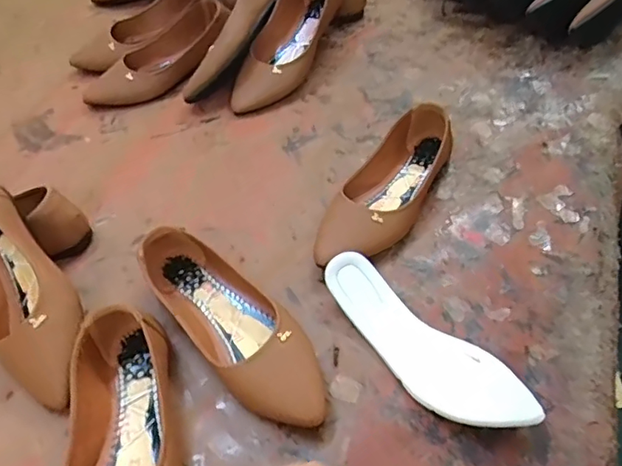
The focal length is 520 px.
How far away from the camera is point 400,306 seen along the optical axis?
1.690 ft

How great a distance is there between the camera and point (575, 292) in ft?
1.664

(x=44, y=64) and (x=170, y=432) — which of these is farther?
(x=44, y=64)

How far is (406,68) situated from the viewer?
30.16 inches

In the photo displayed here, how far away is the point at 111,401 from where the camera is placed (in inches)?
18.92

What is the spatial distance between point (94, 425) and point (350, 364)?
229 millimetres

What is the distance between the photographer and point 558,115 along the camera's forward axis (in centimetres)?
68.0

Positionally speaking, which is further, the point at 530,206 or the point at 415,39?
the point at 415,39

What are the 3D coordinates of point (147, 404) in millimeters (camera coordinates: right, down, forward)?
(-147, 155, 482)

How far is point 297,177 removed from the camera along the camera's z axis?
659mm

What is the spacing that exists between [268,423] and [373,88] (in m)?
0.487

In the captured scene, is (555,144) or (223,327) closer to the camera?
(223,327)

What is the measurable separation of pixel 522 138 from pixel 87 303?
0.554m

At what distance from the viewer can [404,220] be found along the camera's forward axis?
57.2 centimetres

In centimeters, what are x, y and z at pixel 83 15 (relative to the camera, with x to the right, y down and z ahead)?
(-40.2, -38.5, 95.1)

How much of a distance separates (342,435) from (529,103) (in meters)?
0.510

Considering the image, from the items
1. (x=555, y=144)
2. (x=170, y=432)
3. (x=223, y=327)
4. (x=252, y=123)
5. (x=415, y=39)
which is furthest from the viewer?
(x=415, y=39)

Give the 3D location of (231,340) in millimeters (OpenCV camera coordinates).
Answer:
(-77, 105, 513)

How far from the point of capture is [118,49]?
0.847 metres

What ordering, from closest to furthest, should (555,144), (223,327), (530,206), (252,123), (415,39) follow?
(223,327), (530,206), (555,144), (252,123), (415,39)

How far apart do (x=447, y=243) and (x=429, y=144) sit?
147 mm

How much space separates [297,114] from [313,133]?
0.173 ft

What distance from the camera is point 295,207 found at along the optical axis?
2.050 feet
